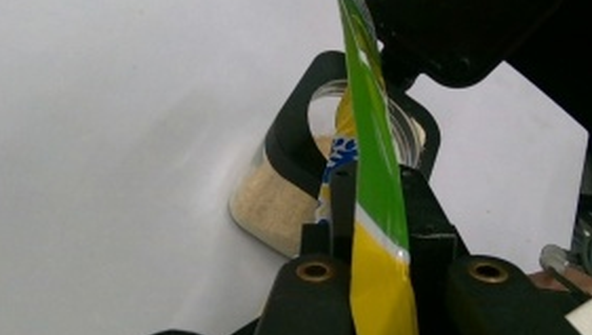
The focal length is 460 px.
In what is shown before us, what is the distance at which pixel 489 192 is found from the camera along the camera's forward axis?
0.34 meters

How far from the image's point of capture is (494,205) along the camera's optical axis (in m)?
0.33

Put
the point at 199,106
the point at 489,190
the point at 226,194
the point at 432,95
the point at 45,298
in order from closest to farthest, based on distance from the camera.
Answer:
1. the point at 45,298
2. the point at 226,194
3. the point at 199,106
4. the point at 489,190
5. the point at 432,95

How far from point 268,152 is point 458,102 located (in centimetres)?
23.4

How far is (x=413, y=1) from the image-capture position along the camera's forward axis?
8.18 inches

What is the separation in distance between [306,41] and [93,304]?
22.4 cm

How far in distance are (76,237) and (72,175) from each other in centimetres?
3.2

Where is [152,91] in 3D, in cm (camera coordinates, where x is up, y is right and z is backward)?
(4.3, -8.2, -27.0)

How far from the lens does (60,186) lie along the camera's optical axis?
0.23m

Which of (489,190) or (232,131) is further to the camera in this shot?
(489,190)

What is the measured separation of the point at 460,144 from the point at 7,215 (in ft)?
0.97

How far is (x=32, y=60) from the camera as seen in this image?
252mm

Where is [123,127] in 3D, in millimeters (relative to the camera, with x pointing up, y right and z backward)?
(21, -92, -253)

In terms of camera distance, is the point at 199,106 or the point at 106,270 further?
the point at 199,106

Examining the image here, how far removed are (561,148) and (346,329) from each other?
41.2 cm

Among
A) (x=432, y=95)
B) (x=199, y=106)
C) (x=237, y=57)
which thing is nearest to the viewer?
(x=199, y=106)

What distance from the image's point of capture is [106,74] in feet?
0.86

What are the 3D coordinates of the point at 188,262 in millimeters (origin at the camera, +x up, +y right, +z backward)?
(-48, -54, -231)

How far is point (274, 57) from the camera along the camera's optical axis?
31.8 cm

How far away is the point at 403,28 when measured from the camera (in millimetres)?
217

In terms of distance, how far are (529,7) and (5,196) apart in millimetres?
247

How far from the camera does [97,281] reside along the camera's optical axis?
21.2 cm

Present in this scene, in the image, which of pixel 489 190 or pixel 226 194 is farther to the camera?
pixel 489 190
